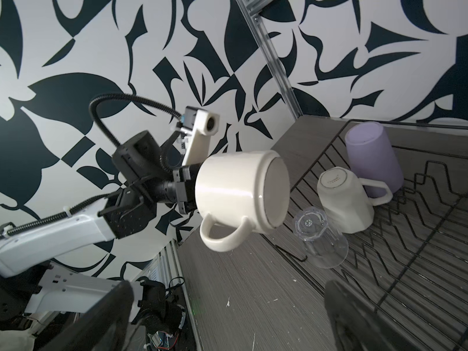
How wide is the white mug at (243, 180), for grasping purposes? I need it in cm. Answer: Roughly 10.1 cm.
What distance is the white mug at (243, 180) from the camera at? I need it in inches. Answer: About 7.2 in from the camera.
